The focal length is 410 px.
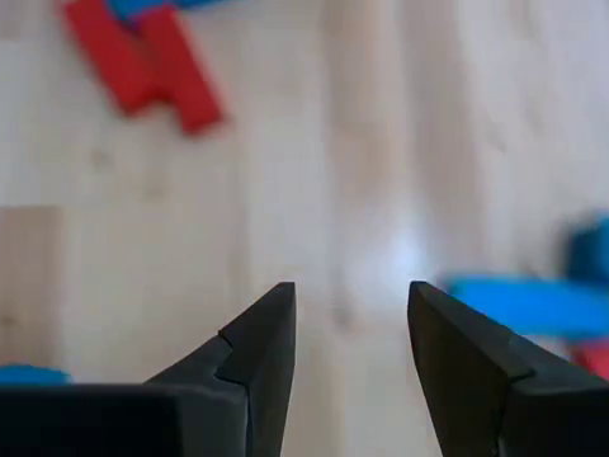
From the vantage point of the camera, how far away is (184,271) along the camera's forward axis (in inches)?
8.21

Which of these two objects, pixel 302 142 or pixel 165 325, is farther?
pixel 302 142

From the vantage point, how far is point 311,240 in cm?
21.2

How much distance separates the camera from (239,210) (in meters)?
0.216

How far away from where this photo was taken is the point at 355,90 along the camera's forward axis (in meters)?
0.232

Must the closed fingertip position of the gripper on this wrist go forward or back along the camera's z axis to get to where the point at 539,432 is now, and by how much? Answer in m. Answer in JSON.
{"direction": "back", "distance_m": 0.057}

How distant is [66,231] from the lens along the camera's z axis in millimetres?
213

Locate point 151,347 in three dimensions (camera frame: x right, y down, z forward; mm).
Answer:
(-74, 58, 200)

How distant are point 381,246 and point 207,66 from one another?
0.141m

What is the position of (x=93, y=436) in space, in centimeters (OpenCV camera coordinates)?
(-1.8, 1.8, 3.5)

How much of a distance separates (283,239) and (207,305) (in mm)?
50

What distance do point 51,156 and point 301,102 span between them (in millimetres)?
139

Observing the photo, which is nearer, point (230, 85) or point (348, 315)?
point (348, 315)

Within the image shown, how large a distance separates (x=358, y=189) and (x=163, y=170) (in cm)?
10.5

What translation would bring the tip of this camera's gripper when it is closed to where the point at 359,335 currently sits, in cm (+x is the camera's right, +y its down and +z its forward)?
(1.4, 3.3, 9.2)

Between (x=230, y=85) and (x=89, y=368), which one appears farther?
(x=230, y=85)

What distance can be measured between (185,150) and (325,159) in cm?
7.6

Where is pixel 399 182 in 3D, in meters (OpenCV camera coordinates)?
(0.051, -0.025, 0.220)

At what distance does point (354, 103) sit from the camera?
0.230 m

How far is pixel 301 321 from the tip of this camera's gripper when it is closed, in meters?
0.099

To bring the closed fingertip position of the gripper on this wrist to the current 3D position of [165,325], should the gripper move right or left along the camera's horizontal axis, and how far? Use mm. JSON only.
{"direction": "left", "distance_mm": 81}

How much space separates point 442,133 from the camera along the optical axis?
22.6 cm

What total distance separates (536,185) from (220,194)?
170mm

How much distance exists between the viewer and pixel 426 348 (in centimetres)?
8.8

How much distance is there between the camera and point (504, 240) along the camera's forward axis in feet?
0.696
